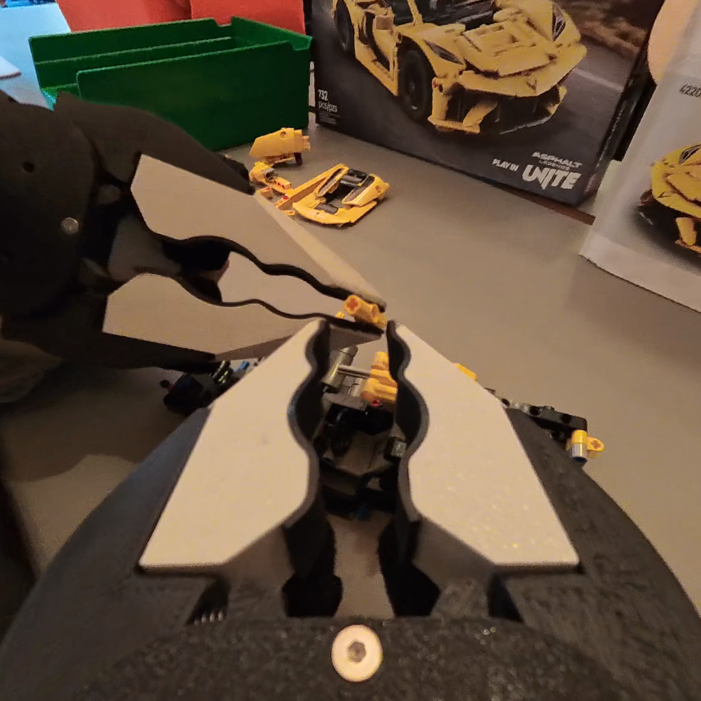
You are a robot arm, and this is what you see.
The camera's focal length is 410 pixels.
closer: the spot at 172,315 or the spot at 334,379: The spot at 172,315
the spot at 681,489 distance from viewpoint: 21.0 centimeters
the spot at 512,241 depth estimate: 39.0 centimeters
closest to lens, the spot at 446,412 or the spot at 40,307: The spot at 446,412
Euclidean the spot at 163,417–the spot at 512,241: 33.4 centimeters
